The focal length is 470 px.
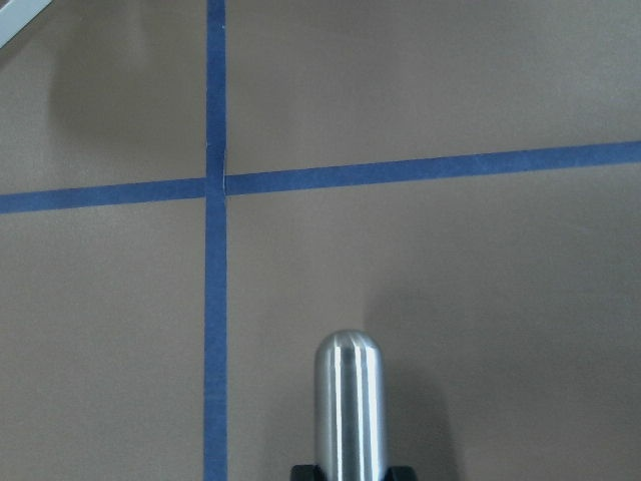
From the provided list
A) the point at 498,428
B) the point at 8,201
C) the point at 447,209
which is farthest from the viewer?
the point at 8,201

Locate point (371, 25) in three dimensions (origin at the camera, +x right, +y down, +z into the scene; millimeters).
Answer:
(24, -105, 224)

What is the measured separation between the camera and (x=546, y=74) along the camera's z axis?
0.687 ft

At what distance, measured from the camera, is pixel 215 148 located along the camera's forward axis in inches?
8.63

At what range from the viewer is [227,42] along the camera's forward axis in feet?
0.758

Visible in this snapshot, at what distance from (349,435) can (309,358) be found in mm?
54

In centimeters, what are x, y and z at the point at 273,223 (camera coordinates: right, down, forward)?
(-2.1, -0.9, 20.8)

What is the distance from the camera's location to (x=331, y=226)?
0.205 meters

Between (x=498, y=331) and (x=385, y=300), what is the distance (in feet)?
0.153

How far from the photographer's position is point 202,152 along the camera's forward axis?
21.9 cm

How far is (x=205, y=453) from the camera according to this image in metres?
0.190

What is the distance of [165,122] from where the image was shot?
0.738 ft

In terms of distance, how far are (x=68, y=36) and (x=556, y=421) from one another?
0.291 meters

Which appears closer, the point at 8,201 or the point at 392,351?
the point at 392,351

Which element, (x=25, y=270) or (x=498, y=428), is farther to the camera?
(x=25, y=270)

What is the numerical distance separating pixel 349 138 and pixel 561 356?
0.127 metres

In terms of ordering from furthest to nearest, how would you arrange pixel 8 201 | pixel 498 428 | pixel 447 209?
pixel 8 201, pixel 447 209, pixel 498 428

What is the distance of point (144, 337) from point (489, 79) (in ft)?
0.630

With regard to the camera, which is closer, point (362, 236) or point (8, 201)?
point (362, 236)

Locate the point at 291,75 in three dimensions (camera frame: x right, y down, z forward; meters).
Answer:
(-0.014, -0.080, 0.223)

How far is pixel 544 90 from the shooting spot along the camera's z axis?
8.17 inches

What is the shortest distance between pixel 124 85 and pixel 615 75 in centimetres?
23.0

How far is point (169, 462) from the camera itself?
7.50 inches
